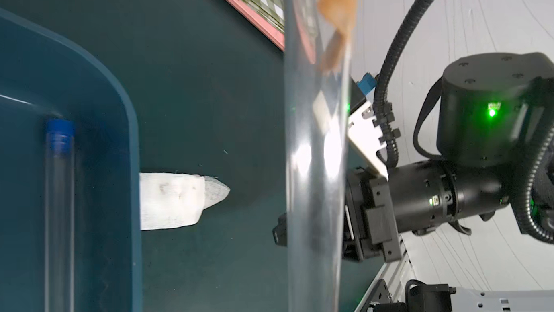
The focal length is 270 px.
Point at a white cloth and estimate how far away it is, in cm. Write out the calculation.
Pixel: (177, 196)
Opposite edges: (184, 174), (184, 225)
Size in the image = 225 − 174 = 51 px
True size ≈ 4.5 cm
Distance from the camera = focal length × true size / size in the image = 270 × 4.5 / 51 = 23.8 cm
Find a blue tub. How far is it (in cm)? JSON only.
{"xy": [29, 77], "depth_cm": 18.0}
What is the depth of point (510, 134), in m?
0.183
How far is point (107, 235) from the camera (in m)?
0.186
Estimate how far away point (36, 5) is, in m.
0.218
